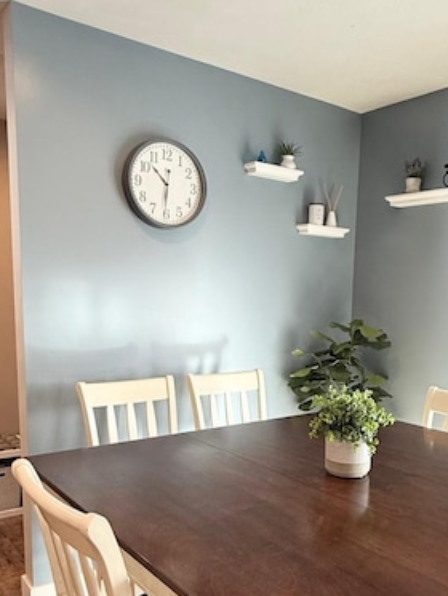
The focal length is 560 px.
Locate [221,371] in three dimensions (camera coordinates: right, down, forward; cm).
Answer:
(0, 42, 302)

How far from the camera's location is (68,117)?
2.56 meters

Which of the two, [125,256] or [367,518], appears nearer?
[367,518]

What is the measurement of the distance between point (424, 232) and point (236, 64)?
1.28 metres

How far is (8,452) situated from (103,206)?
170cm

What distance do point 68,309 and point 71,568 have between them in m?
1.56

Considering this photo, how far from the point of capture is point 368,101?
3.32 metres

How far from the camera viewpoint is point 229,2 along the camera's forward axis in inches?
90.6

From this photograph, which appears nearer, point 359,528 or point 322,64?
point 359,528

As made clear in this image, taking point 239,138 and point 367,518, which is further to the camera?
point 239,138

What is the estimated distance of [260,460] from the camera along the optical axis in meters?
1.71

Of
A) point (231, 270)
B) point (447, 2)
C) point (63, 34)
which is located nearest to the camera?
point (447, 2)

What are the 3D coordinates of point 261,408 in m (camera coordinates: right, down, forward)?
(0.18, 0.51, 2.45)

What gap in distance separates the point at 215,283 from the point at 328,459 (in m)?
1.53

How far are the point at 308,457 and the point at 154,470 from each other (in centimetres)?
50

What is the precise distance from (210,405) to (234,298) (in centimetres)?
71

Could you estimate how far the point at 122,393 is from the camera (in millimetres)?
2223

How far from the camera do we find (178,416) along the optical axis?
280cm

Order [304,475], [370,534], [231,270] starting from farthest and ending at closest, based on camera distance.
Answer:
1. [231,270]
2. [304,475]
3. [370,534]

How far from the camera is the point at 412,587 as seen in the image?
915 millimetres

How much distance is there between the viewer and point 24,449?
2463 mm

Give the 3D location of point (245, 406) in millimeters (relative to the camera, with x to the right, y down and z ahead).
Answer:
(108, 519, 2530)

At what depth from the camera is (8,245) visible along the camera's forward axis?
4.02 meters
